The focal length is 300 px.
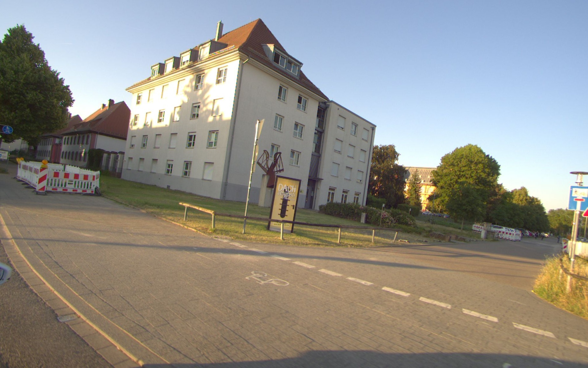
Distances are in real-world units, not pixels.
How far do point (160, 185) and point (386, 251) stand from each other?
90.5ft

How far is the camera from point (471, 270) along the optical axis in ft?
33.5

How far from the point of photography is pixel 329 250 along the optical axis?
31.4ft

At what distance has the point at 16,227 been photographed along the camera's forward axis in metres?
6.88

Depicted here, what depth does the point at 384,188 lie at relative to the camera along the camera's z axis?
6980 cm

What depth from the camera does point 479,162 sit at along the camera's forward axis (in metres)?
66.9

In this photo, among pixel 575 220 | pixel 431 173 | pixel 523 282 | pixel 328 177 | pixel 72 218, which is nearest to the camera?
pixel 72 218

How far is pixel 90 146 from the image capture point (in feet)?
171

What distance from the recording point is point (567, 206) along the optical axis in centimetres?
778

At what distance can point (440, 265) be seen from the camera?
33.3ft

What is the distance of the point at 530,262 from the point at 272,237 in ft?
53.1

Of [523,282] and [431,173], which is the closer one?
[523,282]

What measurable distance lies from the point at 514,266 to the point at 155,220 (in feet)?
50.8

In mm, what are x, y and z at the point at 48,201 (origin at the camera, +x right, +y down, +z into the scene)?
(-9662, 336, 11852)

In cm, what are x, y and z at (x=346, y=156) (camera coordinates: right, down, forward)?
(634, -423, 3726)

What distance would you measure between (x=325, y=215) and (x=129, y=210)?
19.2 meters

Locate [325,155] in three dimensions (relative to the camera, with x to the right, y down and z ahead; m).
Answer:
(3.43, -3.97, 34.16)

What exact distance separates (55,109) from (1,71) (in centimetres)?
420

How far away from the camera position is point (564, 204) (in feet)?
26.4

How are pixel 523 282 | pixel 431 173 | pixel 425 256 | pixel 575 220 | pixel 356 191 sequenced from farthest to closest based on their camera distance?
1. pixel 431 173
2. pixel 356 191
3. pixel 575 220
4. pixel 425 256
5. pixel 523 282

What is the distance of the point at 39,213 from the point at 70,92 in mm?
23039

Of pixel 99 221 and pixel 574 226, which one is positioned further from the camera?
pixel 574 226

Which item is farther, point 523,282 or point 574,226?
point 574,226
